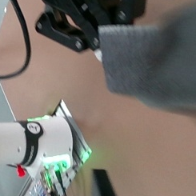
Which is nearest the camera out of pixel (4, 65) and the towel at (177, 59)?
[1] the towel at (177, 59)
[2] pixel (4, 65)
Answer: 1
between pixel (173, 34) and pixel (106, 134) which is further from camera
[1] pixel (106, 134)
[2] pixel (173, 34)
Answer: 1
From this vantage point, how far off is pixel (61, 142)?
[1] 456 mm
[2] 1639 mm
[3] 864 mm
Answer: 3
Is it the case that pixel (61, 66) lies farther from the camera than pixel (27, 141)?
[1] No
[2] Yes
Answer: 2
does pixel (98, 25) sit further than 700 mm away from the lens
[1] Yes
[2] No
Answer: 2
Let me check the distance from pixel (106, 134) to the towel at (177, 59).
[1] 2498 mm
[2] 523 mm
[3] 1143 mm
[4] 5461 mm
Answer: 2
